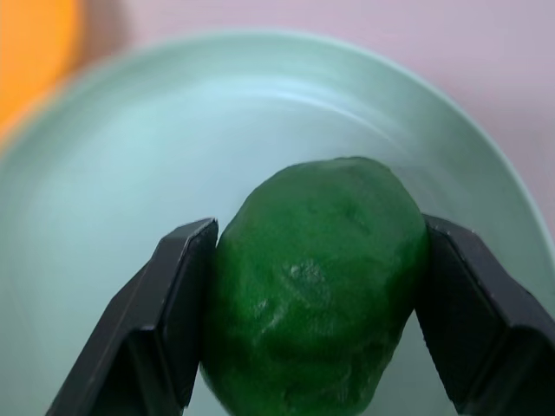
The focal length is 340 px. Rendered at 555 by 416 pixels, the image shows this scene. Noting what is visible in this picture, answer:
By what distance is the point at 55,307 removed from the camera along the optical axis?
11.1cm

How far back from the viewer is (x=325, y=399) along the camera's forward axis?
0.225 feet

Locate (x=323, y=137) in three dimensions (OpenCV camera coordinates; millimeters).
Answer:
(20, -28, 136)

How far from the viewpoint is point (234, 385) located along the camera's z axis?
0.070 meters

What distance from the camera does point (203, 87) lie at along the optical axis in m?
0.139

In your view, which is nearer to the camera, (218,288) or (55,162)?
(218,288)

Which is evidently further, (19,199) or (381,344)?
(19,199)

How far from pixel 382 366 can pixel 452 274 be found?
0.084 feet

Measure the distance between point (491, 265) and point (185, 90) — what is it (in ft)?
0.396

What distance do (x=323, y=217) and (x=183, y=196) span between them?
0.072 metres

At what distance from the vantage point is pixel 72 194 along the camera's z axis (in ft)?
0.405

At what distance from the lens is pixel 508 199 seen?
111 mm

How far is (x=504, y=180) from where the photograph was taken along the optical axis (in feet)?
0.369

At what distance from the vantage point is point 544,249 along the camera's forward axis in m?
0.104

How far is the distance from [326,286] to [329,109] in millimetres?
92

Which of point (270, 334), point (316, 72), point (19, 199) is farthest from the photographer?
point (316, 72)

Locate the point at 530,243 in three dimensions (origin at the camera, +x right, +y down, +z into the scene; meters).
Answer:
(0.080, 0.011, 0.105)

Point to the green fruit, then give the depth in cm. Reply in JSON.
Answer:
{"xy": [317, 281], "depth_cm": 6.6}
